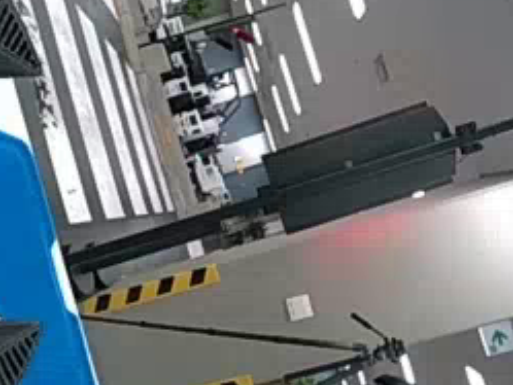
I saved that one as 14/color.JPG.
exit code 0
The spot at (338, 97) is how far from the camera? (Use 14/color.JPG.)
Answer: approx. 6.42 m
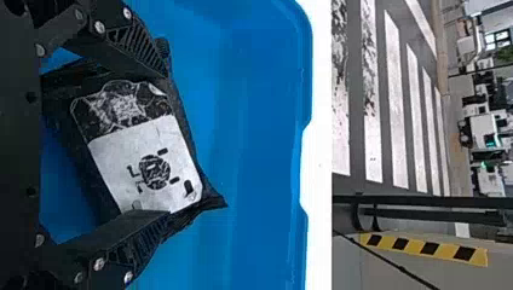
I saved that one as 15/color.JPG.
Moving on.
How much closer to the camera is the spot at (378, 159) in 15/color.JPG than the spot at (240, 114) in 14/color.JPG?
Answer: 7.12 m
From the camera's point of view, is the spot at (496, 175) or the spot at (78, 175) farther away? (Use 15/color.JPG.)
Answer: the spot at (496, 175)
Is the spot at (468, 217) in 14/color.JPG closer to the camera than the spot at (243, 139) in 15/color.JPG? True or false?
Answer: false
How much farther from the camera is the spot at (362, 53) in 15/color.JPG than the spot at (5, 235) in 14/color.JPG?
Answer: 2.18 m
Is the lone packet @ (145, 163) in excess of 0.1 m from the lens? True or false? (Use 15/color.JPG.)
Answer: true
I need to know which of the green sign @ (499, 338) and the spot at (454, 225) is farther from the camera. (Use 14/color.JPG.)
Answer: the green sign @ (499, 338)
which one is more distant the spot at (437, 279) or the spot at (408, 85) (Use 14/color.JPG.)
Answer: the spot at (408, 85)
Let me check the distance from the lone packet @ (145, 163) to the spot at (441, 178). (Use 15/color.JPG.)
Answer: approx. 5.68 m
